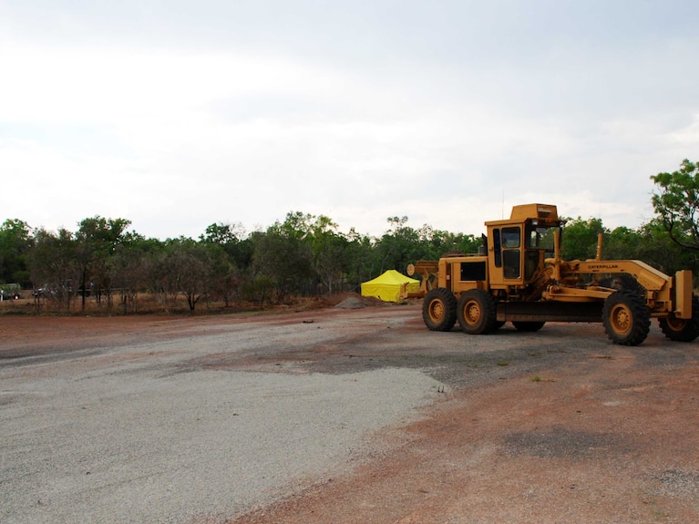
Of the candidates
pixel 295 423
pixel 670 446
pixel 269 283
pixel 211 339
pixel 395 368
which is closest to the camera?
pixel 670 446

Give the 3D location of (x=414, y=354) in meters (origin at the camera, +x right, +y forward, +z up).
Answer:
(1.38, 14.21, -1.99)

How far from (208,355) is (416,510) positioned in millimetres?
10109

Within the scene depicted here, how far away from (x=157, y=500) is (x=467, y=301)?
13823 mm

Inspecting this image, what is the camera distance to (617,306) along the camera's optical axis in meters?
14.8

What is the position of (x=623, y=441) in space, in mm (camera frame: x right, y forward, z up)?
(2853, 6882, -1868)

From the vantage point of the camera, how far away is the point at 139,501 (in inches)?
213

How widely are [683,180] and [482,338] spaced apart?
34.1 metres

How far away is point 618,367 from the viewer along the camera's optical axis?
467 inches

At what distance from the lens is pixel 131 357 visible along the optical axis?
579 inches

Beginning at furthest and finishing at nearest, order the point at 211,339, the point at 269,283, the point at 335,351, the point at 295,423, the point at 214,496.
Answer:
the point at 269,283 → the point at 211,339 → the point at 335,351 → the point at 295,423 → the point at 214,496

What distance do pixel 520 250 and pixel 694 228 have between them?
112 feet

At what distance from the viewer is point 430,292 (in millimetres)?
19737

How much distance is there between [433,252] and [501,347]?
50895 mm

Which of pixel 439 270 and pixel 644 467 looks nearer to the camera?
pixel 644 467

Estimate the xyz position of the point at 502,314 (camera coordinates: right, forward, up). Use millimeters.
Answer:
(4212, 18263, -1455)

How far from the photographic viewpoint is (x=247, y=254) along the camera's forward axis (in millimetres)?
69663

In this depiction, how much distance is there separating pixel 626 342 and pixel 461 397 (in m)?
6.62

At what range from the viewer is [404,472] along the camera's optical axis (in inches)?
240

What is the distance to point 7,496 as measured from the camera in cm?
558

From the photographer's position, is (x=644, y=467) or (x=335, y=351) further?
(x=335, y=351)

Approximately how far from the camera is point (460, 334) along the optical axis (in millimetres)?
18473

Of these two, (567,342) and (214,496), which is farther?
(567,342)
